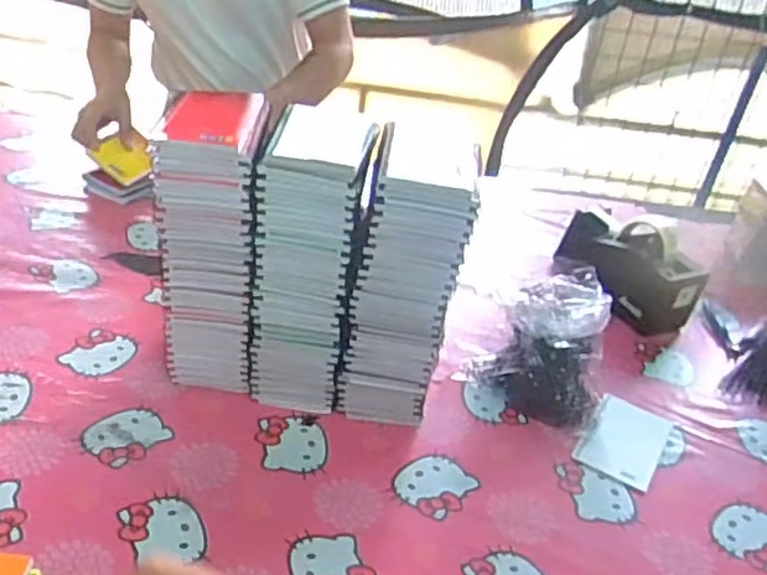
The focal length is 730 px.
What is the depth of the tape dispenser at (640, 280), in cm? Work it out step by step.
Edge pixels: (575, 211), (691, 314)
True size ≈ 21.5 cm
Apparent size = √((691 - 575)² + (314 - 211)²) = 155 px
Depth = focal length · true size / apparent size = 730 · 21.5 / 155 = 101.3 cm
